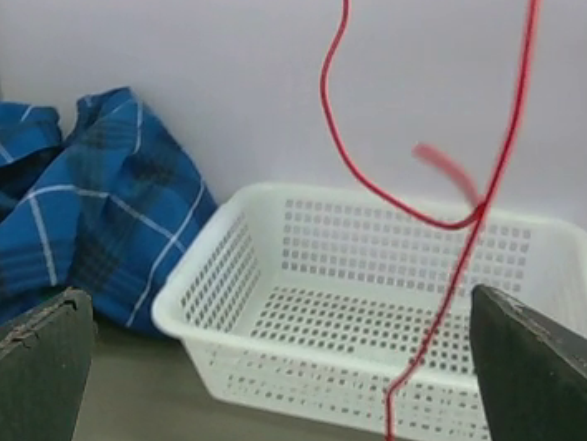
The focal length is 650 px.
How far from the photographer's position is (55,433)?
125 mm

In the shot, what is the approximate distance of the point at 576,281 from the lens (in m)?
0.572

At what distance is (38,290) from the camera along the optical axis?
510mm

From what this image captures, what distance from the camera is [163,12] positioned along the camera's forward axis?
0.648 metres

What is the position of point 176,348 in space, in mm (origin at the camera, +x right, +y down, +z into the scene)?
(-112, 123, 617)

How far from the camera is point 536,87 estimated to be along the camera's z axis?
1.923ft

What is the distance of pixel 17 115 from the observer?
0.655m

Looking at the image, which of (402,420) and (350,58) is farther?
(350,58)

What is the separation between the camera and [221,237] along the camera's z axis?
2.012ft

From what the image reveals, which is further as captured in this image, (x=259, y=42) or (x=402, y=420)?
(x=259, y=42)

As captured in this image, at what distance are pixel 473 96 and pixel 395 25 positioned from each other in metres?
0.098

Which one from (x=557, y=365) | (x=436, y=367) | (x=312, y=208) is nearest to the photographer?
(x=557, y=365)

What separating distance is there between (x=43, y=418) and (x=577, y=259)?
55.4cm

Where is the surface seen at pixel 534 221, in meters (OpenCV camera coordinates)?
(0.234, 0.001, 0.636)

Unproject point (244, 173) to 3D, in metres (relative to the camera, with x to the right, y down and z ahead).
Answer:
(-0.054, -0.052, 0.709)

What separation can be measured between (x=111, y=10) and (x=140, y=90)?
86mm

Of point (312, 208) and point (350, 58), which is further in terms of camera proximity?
point (312, 208)

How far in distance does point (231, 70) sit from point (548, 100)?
0.998 feet

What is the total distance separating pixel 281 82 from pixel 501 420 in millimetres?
555

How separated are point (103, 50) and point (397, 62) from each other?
1.017ft

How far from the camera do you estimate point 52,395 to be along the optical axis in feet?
0.402

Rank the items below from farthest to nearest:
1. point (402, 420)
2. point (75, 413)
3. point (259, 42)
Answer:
point (259, 42), point (402, 420), point (75, 413)

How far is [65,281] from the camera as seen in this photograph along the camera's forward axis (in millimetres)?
564
